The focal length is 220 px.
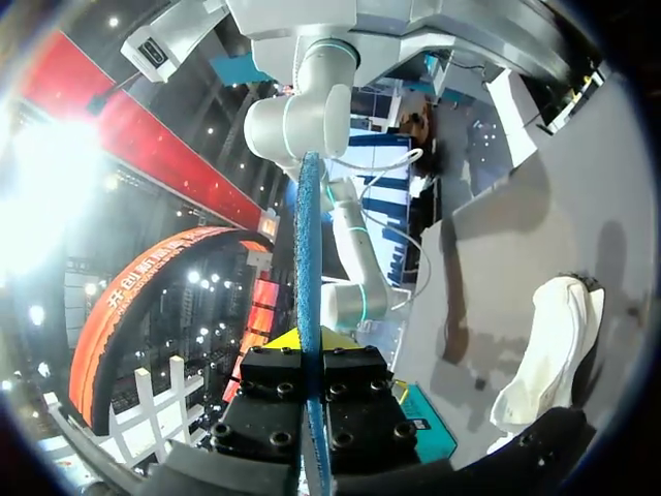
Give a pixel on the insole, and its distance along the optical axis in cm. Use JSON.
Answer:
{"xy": [307, 290], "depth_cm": 8.8}

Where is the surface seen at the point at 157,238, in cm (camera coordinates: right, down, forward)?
(-382.8, -18.2, 406.4)

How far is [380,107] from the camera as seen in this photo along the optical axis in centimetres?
471.3

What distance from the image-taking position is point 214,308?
6.273 meters

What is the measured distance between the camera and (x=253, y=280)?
760.6cm

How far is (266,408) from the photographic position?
0.203 feet

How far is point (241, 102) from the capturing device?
224.92 inches

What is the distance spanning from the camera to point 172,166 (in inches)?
134.92

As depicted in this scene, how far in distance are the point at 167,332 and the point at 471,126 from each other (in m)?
7.067

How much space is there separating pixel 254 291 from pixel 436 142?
712.8 cm

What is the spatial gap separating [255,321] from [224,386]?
10.023 feet

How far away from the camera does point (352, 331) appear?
48.6cm

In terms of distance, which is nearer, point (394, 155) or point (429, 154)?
point (394, 155)

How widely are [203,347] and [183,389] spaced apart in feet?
6.322

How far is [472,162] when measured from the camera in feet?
5.442

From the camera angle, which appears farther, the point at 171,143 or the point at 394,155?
the point at 171,143

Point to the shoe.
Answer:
[547, 346]

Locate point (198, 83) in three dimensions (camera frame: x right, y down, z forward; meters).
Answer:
(-3.179, -4.219, 3.803)

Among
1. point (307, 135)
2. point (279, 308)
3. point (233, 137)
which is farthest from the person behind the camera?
point (279, 308)
